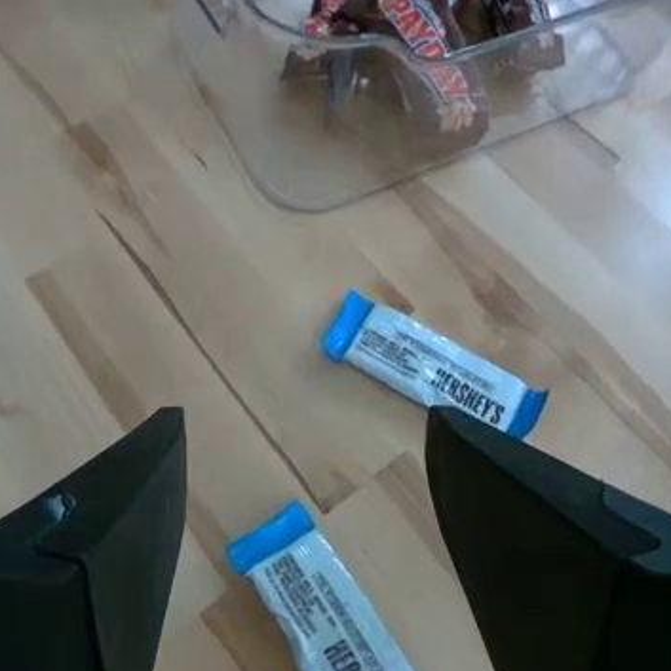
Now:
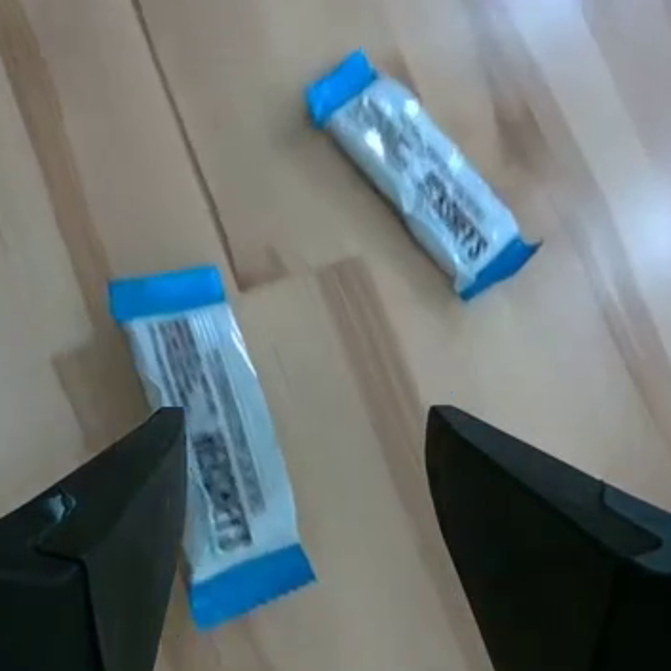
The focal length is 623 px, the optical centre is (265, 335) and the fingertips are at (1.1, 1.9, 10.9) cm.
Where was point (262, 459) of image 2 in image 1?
[382, 652]
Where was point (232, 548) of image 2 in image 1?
out of view
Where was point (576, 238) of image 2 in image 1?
[579, 368]
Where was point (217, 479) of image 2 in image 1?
out of view
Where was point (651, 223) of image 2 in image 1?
[637, 328]
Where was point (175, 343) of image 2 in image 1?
[287, 576]
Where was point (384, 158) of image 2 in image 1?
[399, 372]
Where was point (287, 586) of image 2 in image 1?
out of view
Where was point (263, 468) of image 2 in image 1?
[385, 660]
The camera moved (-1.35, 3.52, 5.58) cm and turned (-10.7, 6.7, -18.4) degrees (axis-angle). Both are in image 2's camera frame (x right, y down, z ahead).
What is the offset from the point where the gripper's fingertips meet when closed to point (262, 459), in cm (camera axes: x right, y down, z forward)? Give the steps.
In image 1: (382, 652)
Lens distortion: small
With the camera's turn undone = (382, 652) rotated by (10.7, -6.7, 18.4) degrees = (224, 524)
Shift in y = 524 − 459 = 65 px
Pixels from centre = 524 − 335 = 189 px
Depth = (focal length × move down − pixels from centre × move ahead) / shift = (623 × 3.52 − 189 × 5.58) / 65 = (2192.96 − 1054.62) / 65 = 1138.34 / 65 = 17.5 cm
Right of the camera = (x − centre x) × depth / focal length = (262 − 265) × 17.5 / 623 = -0.1 cm
Down from the camera = (y − centre y) × depth / focal length = (459 − 335) × 17.5 / 623 = 3.5 cm
Offset = (right, down, depth) − fingertips = (-0.1, 3.5, 17.5) − (1.1, 1.9, 10.9) = (-1.2, 1.6, 6.6) cm
If I closed now, would that point be between the fingertips? no
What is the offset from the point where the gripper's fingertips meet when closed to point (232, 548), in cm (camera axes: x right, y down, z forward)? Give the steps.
In image 1: out of view, so can't triangulate
Estimated depth ≈ 16.2 cm
Right of the camera = (x − centre x) × depth / focal length = (232 − 265) × 16.2 / 623 = -0.9 cm
Down from the camera = (y − centre y) × depth / focal length = (548 − 335) × 16.2 / 623 = 5.5 cm
Offset = (right, down, depth) − fingertips = (-0.9, 5.5, 16.2) − (1.1, 1.9, 10.9) = (-2.0, 3.6, 5.3) cm
If I closed now, would that point be between the fingertips? no
